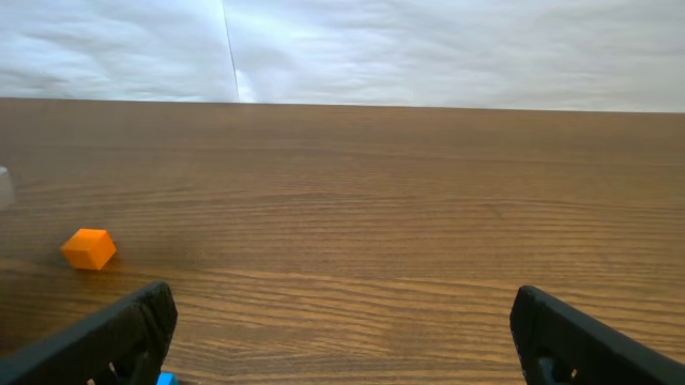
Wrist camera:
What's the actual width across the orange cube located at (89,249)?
approx. 4.1 centimetres
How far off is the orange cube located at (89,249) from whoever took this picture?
approx. 30.7 centimetres
